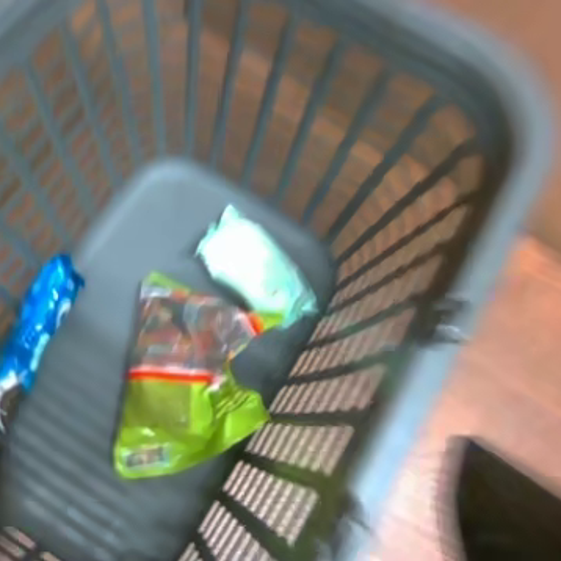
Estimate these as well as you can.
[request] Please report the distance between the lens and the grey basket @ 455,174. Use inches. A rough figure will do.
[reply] 12 in
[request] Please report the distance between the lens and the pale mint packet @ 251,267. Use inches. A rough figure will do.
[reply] 18 in
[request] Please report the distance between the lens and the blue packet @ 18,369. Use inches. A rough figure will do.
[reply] 16 in
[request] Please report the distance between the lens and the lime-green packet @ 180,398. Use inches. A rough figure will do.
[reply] 17 in
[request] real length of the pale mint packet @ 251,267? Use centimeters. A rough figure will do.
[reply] 12 cm
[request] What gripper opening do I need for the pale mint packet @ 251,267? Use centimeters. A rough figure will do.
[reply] 6 cm
